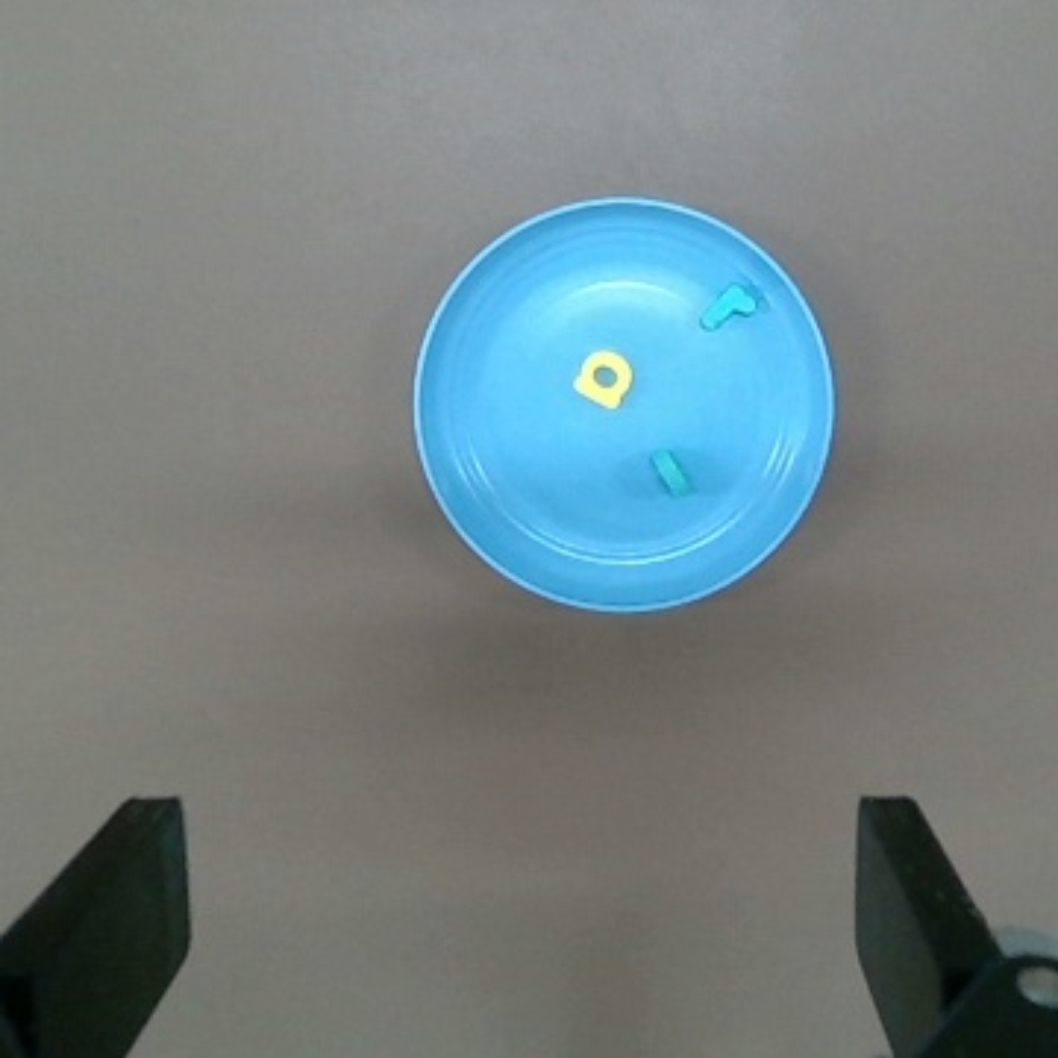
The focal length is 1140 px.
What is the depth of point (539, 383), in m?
0.552
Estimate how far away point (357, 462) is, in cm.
56.7
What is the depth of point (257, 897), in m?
0.601
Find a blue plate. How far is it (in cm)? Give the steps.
Pixel: (624, 362)
Endpoints: (415, 407), (833, 407)
Span in pixels = 833 - 415 = 418 px
Physical span ≈ 19.7 cm
Distance from the camera = focal length * physical span / span in pixels = 1140 * 19.7 / 418 = 53.7 cm
